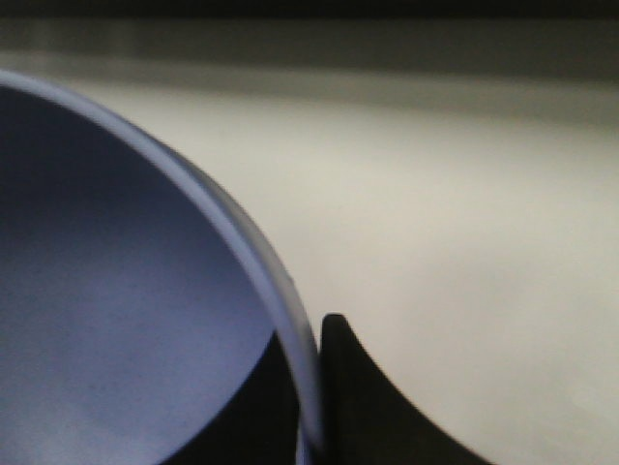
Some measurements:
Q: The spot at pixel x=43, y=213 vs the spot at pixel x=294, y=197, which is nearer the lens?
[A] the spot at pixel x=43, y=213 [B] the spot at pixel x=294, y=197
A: [A] the spot at pixel x=43, y=213
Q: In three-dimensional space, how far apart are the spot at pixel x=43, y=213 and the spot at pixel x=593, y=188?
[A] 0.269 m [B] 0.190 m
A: [A] 0.269 m
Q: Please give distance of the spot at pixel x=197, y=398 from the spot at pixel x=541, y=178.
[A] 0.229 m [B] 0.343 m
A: [A] 0.229 m
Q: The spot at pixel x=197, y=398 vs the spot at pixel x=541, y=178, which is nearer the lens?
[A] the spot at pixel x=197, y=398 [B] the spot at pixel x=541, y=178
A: [A] the spot at pixel x=197, y=398
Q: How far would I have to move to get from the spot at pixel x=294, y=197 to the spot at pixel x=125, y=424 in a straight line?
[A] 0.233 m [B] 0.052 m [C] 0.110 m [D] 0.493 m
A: [A] 0.233 m
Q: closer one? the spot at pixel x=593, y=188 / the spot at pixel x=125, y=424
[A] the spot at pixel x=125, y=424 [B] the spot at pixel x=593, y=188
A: [A] the spot at pixel x=125, y=424
